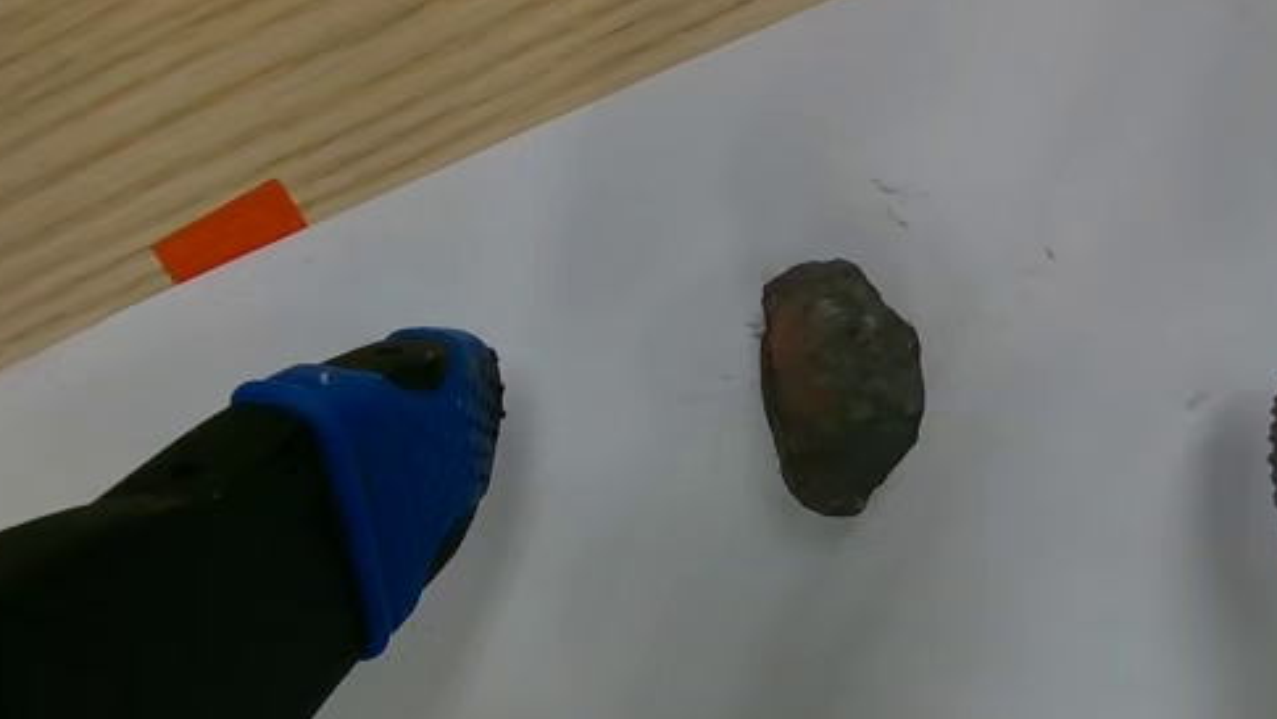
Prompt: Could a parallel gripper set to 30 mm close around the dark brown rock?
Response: yep

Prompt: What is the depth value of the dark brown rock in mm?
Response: 116 mm

